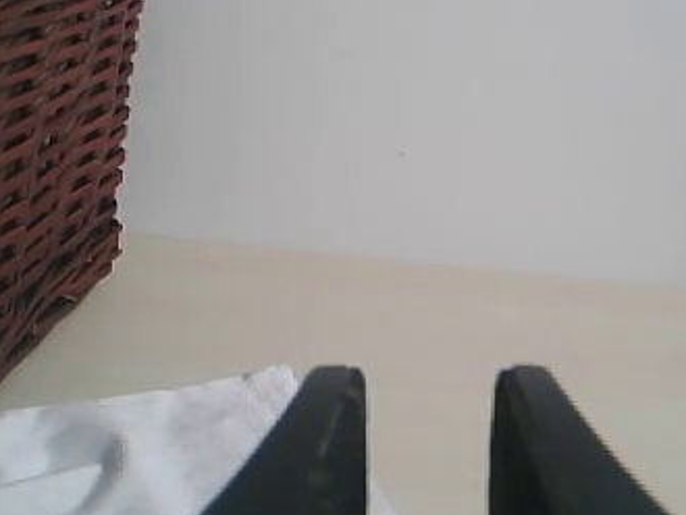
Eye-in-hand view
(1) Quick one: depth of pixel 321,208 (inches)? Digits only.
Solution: 26.1
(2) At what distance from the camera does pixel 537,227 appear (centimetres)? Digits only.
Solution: 66.8
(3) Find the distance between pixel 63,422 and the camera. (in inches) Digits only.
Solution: 18.8
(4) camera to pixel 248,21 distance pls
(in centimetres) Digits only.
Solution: 60.1
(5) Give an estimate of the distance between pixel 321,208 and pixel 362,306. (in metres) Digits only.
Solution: 0.079
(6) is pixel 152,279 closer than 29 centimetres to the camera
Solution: no
